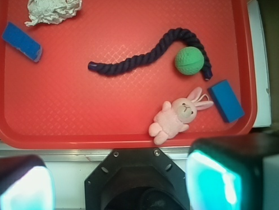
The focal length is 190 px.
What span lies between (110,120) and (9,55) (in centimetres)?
19.0

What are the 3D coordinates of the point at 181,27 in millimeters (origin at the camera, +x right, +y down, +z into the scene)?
(69, -126, 303)

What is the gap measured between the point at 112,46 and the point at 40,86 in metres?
0.13

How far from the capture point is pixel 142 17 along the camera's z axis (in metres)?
0.29

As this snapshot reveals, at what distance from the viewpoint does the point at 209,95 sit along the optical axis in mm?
306

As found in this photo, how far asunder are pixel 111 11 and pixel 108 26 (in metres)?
0.03

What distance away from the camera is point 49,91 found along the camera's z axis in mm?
273

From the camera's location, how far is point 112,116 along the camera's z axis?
28.5 centimetres

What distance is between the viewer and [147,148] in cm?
28.1

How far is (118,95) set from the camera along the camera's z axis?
287 mm

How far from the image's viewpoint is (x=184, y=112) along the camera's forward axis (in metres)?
0.26

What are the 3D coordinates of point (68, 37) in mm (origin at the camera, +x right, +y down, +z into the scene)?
(-111, -106, 278)

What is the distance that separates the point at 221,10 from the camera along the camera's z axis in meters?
0.31

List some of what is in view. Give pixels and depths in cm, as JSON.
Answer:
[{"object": "pink plush bunny", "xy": [178, 115], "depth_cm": 26.7}, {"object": "red plastic tray", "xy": [120, 132], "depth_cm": 28.7}, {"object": "small bright-blue rectangular block", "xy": [226, 100], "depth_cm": 29.5}]

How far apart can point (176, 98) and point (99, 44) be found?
148 millimetres
